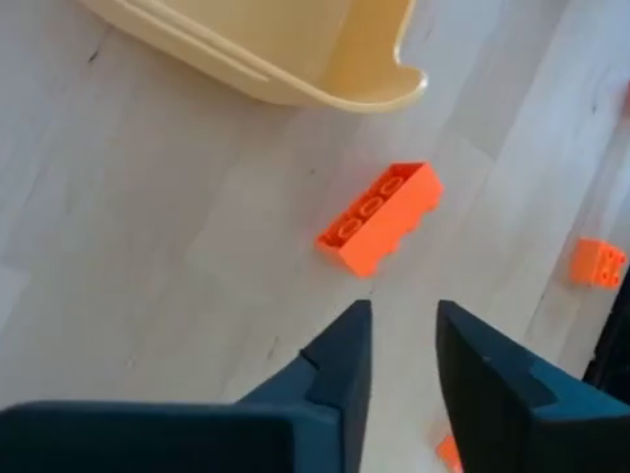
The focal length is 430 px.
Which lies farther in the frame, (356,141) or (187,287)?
(356,141)

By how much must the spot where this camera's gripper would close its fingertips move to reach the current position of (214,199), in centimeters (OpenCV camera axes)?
(-6.8, -3.8, 9.7)

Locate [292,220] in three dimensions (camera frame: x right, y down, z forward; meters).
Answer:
(-0.011, -0.008, 0.221)

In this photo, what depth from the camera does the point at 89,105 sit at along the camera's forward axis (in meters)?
0.179

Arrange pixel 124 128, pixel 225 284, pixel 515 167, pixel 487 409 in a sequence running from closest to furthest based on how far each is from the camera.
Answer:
pixel 487 409 → pixel 124 128 → pixel 225 284 → pixel 515 167

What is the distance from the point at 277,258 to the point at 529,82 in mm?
209

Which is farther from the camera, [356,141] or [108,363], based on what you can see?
[356,141]

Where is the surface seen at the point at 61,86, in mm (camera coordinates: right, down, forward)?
(-97, -58, 174)

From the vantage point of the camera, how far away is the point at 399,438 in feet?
0.897

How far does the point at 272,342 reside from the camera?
22.6 cm

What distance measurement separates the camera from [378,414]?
26.3cm

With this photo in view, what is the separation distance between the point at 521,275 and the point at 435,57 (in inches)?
6.60

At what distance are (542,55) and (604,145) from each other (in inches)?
4.00

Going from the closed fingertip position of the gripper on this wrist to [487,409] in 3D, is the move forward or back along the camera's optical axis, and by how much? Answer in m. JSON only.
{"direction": "back", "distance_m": 0.045}

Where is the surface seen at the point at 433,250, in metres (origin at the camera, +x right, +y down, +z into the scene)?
(0.075, 0.009, 0.262)

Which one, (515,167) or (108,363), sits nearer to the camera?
(108,363)

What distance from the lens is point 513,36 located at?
264 millimetres

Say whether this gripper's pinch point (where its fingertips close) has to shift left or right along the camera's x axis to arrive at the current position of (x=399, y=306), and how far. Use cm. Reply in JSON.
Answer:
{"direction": "right", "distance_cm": 3.1}

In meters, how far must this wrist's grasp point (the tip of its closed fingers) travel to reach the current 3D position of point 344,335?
0.032

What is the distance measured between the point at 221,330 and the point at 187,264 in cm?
3.7

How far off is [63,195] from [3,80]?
44mm

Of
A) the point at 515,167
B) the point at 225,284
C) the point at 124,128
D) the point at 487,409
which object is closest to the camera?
the point at 487,409

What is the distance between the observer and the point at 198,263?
206 millimetres

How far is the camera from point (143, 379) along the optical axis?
0.203 metres

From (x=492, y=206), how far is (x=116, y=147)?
22.4cm

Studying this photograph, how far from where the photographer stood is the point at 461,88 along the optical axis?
0.252 meters

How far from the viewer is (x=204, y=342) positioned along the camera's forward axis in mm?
212
